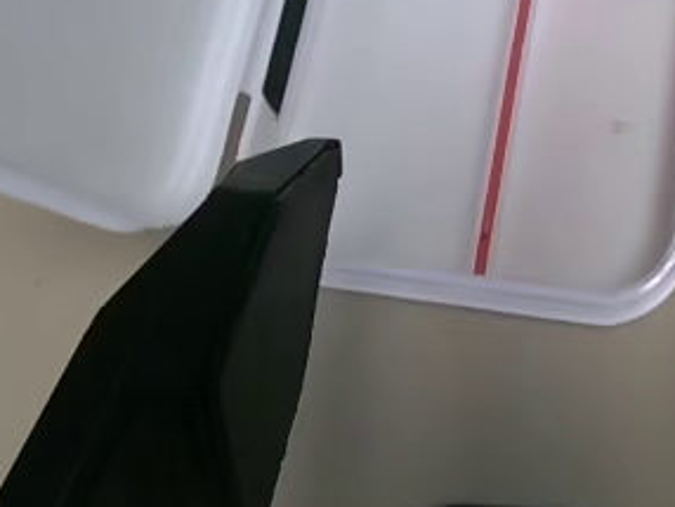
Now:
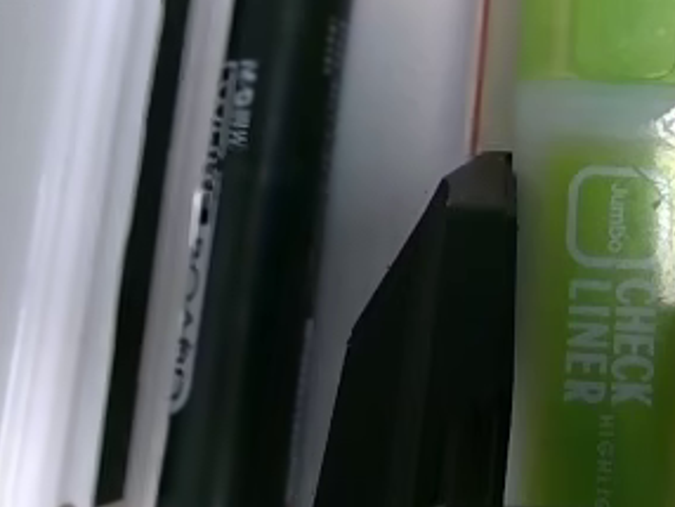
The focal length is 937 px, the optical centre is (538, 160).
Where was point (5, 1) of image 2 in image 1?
out of view
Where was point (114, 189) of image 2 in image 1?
out of view
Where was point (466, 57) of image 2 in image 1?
out of view
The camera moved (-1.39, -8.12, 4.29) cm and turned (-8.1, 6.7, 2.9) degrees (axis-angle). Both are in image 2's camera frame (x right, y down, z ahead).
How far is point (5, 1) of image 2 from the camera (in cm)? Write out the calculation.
Match in image 1: out of view, so can't triangulate
Estimated depth ≈ 12.0 cm
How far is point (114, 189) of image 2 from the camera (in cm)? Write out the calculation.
Match in image 1: out of view, so can't triangulate
Estimated depth ≈ 13.3 cm
